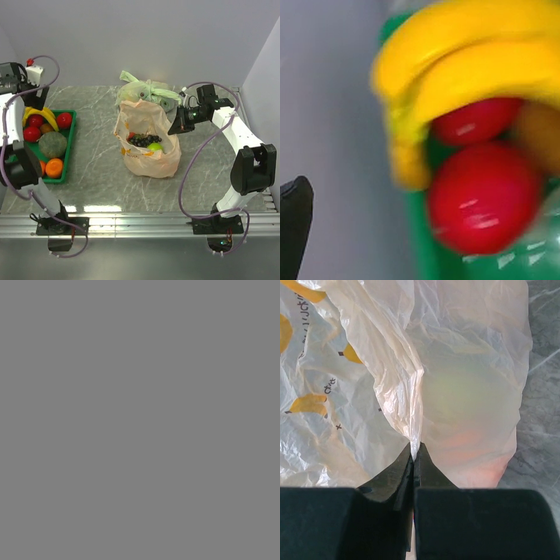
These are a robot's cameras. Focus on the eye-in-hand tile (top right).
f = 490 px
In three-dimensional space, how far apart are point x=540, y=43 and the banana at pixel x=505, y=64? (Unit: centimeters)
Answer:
around 2.1 centimetres
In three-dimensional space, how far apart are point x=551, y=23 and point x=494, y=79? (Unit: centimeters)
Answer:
around 4.3 centimetres
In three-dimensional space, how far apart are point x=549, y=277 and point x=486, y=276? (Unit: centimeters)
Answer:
around 5.1 centimetres
